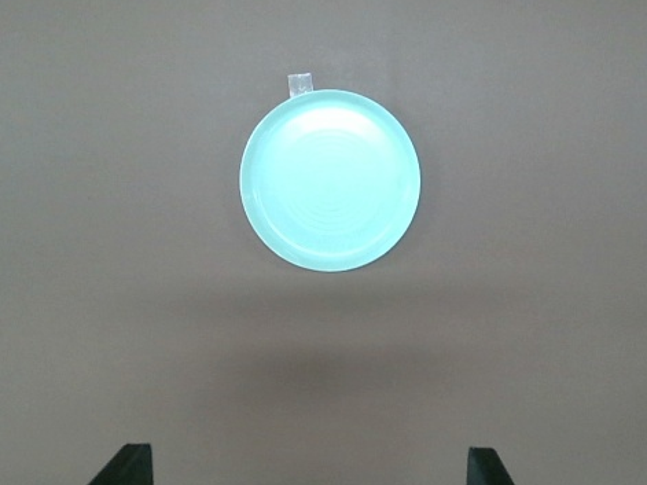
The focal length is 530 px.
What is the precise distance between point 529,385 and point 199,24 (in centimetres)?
52.0

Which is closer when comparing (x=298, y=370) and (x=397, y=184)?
(x=397, y=184)

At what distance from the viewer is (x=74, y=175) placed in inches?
22.26

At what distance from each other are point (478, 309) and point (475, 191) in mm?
129

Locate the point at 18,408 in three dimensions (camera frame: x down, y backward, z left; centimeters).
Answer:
(18.9, -60.7, 34.5)

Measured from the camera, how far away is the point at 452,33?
0.531m

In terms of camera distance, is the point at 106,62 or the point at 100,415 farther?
the point at 100,415

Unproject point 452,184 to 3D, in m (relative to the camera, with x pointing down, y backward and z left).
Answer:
(-0.060, -0.554, -0.136)

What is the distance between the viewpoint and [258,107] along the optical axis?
0.551m

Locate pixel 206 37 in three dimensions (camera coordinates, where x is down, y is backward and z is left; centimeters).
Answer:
(-20.4, -54.1, 11.6)

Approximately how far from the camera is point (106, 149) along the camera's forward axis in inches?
22.05

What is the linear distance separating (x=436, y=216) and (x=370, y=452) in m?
0.279

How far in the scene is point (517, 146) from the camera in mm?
545

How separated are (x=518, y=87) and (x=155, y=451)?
560 mm

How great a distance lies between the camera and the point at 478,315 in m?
0.575

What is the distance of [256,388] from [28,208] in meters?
0.310

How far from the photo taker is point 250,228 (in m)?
0.570

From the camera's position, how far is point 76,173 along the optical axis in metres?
0.565

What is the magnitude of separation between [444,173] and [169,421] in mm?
409

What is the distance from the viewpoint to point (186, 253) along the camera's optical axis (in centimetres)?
57.5
